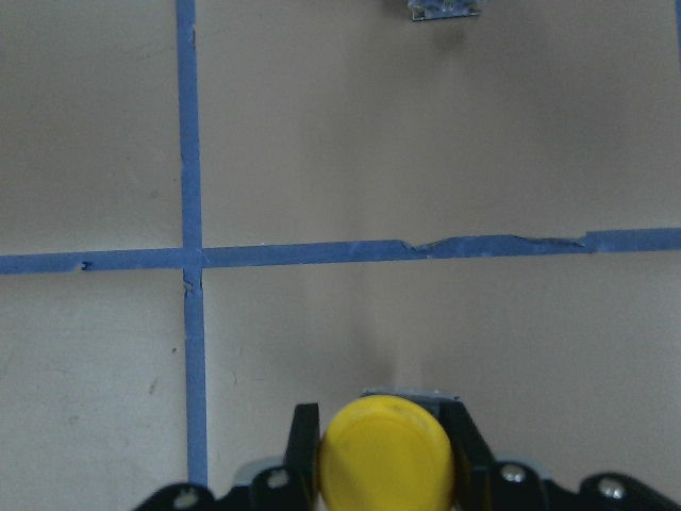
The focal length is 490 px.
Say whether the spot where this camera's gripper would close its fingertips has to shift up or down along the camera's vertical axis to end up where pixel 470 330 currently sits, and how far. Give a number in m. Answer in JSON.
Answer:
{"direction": "up", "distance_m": 0.023}

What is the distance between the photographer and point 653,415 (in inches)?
8.54

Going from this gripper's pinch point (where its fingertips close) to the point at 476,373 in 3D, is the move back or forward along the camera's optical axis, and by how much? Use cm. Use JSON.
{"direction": "forward", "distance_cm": 6.7}

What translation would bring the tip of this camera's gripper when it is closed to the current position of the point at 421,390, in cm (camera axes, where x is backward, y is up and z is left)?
(-6.9, -0.5, -2.5)

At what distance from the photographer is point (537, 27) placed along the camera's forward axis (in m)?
0.23

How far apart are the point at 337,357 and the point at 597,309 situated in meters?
0.12

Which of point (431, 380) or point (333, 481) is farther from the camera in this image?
point (431, 380)

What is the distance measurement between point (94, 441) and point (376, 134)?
0.21 m

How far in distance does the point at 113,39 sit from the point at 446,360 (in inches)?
9.13

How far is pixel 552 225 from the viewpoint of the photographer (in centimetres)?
22.5

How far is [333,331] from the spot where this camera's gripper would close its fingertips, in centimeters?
8.1

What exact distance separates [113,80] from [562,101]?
0.725 ft

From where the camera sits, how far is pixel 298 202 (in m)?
0.24

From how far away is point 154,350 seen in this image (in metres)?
0.25

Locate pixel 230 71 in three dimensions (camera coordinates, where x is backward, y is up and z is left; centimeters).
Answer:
(-24.6, 9.1, 5.6)

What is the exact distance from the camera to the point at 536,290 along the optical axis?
8.85 inches

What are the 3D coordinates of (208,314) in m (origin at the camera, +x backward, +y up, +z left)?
(-0.244, -0.029, 0.066)

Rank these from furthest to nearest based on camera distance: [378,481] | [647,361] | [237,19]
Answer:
[237,19] > [647,361] > [378,481]

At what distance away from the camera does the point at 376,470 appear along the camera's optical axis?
135mm

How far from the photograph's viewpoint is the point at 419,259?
0.761 feet

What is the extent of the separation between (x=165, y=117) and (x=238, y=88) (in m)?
0.04

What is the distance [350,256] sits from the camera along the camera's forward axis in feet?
0.77

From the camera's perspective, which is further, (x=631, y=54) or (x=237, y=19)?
(x=237, y=19)

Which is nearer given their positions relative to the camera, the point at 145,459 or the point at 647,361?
the point at 647,361

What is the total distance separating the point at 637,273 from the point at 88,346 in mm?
265

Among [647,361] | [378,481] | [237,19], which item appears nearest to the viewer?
[378,481]

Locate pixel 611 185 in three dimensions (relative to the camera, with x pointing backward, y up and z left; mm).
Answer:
(-222, 31, -120)
